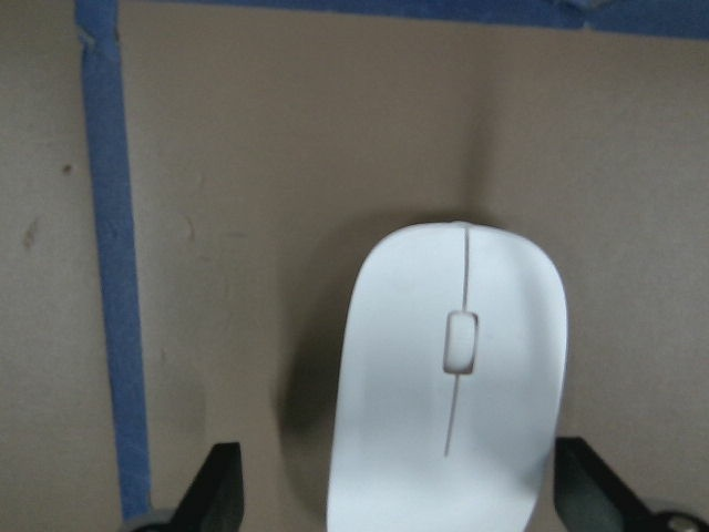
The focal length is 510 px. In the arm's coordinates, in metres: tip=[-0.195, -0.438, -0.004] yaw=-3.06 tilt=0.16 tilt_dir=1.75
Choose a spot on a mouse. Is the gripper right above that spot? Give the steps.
Mouse: pixel (454, 367)
Spot straight below the gripper: (395, 455)
Gap right in the image ~ 0.012 m
Gap up in the image ~ 0.041 m
Image right, in the arm's axes = (cos(yaw), sin(yaw)) = (cos(-3.06), sin(-3.06)) = (-0.997, -0.082)
Image up, in the arm's axes = (-sin(yaw), cos(yaw)) = (0.082, -0.997)
Move = gap right * image right + gap up * image up = 0.012 * (-0.997, -0.082) + 0.041 * (0.082, -0.997) = (-0.009, -0.042) m
New position = tip + move = (-0.195, -0.438) + (-0.009, -0.042) = (-0.204, -0.480) m
Distance to move = sqrt((-0.009)**2 + (-0.042)**2) = 0.043 m
Lined up (within 0.02 m)? 0.043 >= 0.02, so no
